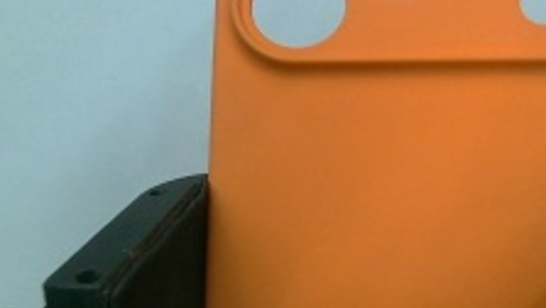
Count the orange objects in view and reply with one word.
One

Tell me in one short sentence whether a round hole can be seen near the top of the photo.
Yes, there is a round hole near the top.

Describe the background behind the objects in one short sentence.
The background is a plain, pale blue-grey surface.

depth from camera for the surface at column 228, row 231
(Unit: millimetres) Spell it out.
Eighty-six millimetres

